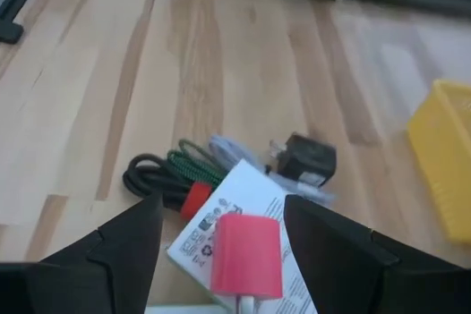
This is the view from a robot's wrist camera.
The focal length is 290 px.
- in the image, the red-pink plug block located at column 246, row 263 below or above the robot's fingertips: below
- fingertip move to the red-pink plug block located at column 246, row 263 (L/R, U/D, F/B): right: 0.5 inches; down: 1.7 inches; forward: 0.6 inches
